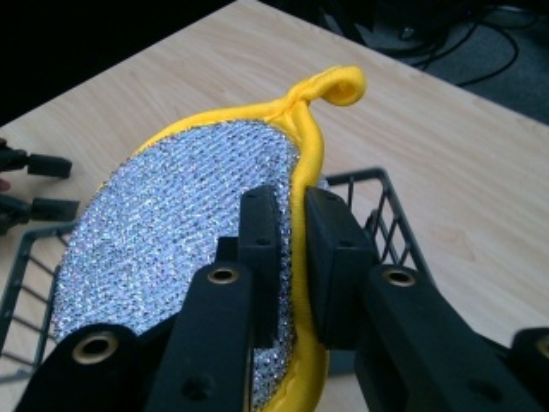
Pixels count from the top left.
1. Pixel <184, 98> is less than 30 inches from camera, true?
yes
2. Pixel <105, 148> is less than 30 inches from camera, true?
yes
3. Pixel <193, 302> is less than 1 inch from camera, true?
no
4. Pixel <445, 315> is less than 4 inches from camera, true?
yes
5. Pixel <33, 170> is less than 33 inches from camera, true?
yes
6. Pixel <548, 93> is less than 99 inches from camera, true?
yes
